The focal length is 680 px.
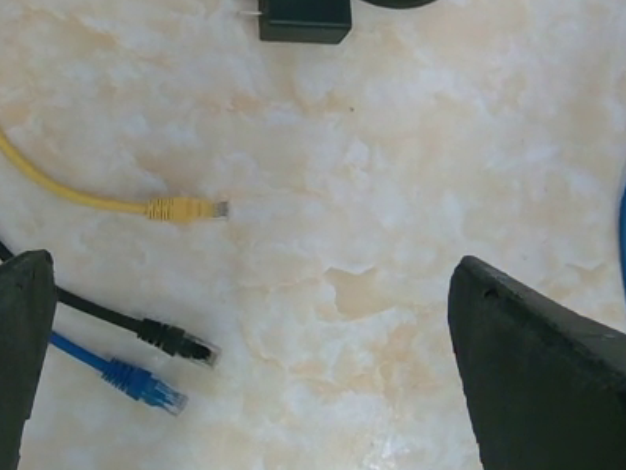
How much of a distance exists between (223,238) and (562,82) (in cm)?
24.3

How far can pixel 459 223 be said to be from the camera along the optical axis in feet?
1.353

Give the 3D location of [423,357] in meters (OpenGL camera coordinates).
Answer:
(0.060, -0.068, -0.395)

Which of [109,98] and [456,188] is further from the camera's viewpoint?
[456,188]

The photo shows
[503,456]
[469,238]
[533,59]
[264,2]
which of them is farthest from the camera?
[533,59]

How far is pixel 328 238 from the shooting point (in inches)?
15.28

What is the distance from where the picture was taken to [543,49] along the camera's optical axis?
17.56 inches

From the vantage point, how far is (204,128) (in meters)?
0.375

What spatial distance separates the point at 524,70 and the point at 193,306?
0.255 metres

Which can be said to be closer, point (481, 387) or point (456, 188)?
point (481, 387)

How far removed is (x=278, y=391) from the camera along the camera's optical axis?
369 millimetres

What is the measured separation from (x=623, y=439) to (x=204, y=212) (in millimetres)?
283

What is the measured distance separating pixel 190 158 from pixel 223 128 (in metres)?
0.026

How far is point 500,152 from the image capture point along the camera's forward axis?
0.427 metres

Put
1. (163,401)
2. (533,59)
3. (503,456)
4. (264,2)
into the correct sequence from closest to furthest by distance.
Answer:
(503,456) → (163,401) → (264,2) → (533,59)

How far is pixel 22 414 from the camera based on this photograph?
0.130 metres

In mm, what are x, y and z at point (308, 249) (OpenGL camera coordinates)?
(-4, -8, -384)

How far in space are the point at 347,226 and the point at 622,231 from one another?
17.8 cm

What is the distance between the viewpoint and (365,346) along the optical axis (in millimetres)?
386

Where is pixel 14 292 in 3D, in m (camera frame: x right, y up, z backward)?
(-0.055, -0.011, -0.123)

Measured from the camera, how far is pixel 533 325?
0.109 meters

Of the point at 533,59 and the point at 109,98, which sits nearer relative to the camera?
the point at 109,98

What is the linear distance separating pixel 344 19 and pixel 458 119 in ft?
0.315
